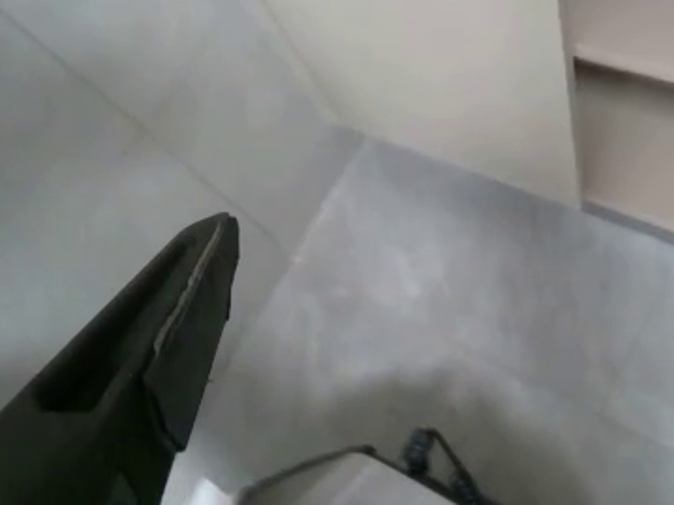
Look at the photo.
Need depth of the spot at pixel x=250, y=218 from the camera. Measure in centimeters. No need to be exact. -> Roughly 97 cm.
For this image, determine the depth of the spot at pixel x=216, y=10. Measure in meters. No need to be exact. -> It's roughly 0.77 m from the lens.
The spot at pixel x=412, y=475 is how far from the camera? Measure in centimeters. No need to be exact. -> The depth is 63 cm.
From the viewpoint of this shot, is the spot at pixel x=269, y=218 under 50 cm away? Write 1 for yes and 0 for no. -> 0
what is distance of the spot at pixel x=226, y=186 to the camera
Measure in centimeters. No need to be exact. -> Depth: 91 cm.
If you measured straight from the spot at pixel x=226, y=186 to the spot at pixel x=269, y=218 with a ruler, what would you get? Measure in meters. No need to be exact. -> About 0.12 m apart.
